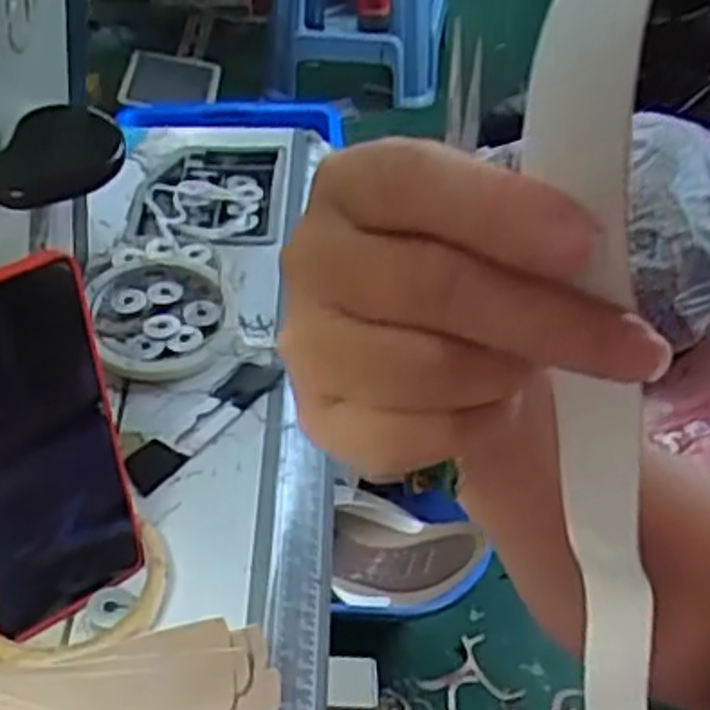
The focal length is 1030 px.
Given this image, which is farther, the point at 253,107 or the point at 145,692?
the point at 253,107

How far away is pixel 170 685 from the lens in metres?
0.43

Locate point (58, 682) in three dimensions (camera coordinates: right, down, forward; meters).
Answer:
(-0.122, 0.135, 0.416)

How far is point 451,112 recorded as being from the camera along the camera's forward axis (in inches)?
92.45

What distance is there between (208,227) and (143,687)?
33.2 centimetres

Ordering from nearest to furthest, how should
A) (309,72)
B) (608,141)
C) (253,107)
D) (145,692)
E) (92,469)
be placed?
(608,141) → (145,692) → (92,469) → (253,107) → (309,72)

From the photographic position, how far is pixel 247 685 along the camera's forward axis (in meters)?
0.43

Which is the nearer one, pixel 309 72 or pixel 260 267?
pixel 260 267

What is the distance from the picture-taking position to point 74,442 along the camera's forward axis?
0.72m

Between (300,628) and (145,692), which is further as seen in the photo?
(300,628)

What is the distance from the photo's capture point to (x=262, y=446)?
544 mm

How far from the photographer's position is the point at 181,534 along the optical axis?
49.8cm

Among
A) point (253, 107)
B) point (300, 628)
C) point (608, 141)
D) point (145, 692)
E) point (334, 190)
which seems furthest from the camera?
point (253, 107)

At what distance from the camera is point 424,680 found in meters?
1.28

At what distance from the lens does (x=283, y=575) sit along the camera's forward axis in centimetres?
49.4

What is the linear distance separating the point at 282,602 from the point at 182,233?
0.908 ft

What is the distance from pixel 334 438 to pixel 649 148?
1403 millimetres

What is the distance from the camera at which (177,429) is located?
1.786 feet

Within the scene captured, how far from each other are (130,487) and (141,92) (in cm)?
162.4

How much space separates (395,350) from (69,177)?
0.640ft

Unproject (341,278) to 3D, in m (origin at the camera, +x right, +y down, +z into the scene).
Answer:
(-0.003, -0.016, 0.221)

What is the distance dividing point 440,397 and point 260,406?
0.36 m

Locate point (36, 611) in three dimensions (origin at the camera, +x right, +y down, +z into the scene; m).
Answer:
(-0.148, 0.119, 0.468)
